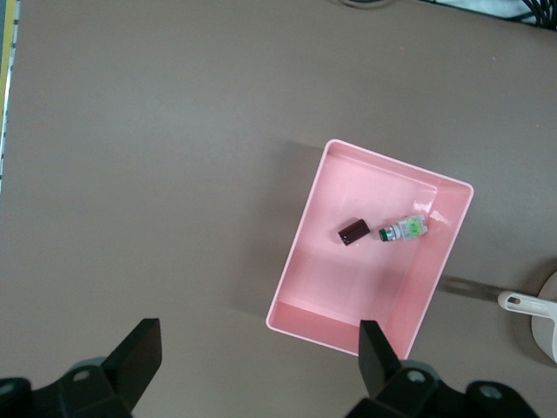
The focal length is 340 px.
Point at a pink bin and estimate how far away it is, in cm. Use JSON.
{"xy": [335, 285], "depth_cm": 64.2}
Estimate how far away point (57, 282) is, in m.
0.649
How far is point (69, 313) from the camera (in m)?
0.656
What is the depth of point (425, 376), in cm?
10.4
